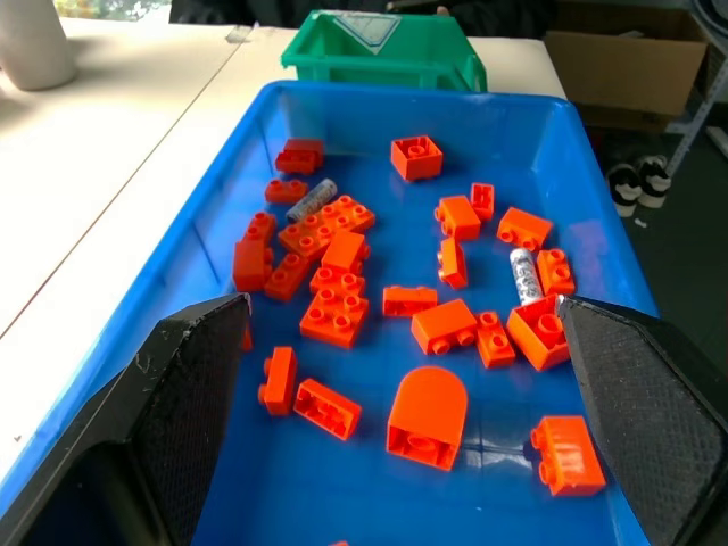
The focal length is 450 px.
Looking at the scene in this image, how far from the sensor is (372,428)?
0.21m

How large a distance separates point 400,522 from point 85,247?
26.6cm

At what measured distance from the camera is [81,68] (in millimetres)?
512

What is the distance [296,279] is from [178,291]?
70 mm

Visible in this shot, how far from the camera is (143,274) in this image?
0.20m

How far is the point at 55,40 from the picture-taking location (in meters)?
0.46

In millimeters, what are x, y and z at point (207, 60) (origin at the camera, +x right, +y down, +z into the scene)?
(-185, -257, 532)

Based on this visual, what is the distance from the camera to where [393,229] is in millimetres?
310

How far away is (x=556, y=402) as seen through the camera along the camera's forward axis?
22.1 cm

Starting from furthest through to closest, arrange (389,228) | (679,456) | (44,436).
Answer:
(389,228)
(44,436)
(679,456)

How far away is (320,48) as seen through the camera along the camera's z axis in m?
0.43

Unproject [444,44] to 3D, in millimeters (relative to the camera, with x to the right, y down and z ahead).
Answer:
(77, -223, 430)

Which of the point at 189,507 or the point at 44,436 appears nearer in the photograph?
the point at 189,507

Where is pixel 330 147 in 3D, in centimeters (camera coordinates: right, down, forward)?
(-2.7, -10.6, 37.1)

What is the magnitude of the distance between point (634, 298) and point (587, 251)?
0.06 meters

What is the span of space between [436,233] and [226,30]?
1.596 feet

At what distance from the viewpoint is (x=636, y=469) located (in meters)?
0.07

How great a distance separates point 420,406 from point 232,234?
0.519 feet

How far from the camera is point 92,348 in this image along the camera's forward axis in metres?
0.17

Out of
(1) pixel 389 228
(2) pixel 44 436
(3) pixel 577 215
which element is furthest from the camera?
(1) pixel 389 228

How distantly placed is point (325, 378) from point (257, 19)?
0.74m

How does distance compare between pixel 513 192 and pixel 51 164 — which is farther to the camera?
pixel 51 164

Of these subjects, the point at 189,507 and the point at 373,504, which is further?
the point at 373,504
